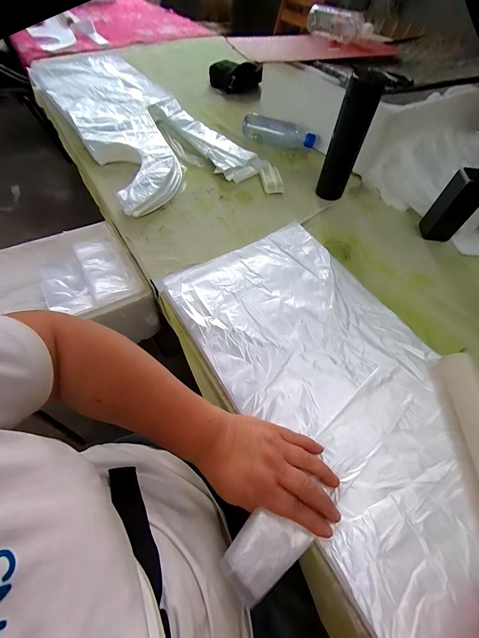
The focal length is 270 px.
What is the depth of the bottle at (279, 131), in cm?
76.5
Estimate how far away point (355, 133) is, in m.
0.531
